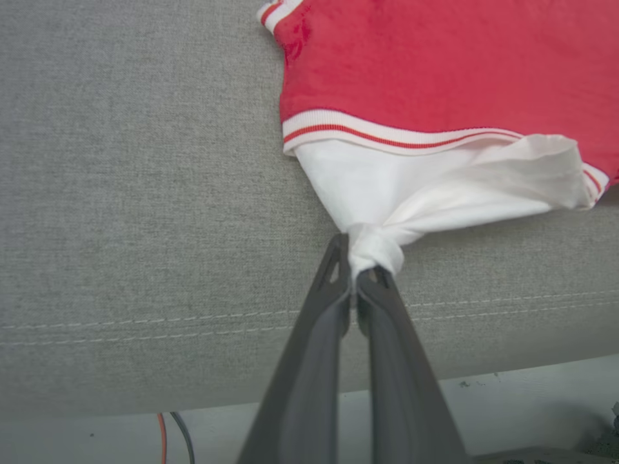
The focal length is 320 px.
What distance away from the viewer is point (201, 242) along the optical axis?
0.156 m

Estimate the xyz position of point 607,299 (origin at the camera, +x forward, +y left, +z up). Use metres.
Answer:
(0.174, -0.184, -0.043)

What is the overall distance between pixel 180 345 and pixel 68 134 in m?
0.119

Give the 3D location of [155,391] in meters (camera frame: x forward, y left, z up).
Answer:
(0.155, 0.072, -0.075)

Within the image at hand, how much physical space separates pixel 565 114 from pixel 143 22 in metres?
0.259

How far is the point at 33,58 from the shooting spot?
0.174 metres

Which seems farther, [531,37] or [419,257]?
[531,37]

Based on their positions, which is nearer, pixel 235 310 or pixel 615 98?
pixel 235 310

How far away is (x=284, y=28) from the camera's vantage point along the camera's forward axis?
6.43 inches

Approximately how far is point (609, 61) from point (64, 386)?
368 millimetres

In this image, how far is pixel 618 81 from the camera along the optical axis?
7.28 inches

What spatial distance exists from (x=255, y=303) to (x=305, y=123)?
91 millimetres

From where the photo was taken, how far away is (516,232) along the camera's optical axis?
0.547 feet

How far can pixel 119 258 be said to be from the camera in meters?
0.153

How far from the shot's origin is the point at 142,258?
6.04 inches

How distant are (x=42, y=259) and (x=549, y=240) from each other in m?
0.259

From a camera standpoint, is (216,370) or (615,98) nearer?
(216,370)

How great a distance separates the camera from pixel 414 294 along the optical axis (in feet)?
0.531

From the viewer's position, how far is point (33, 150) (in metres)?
0.161

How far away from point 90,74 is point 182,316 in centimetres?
13.9

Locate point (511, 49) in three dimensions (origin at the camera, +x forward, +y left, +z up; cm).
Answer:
(17.8, -12.6, 11.4)
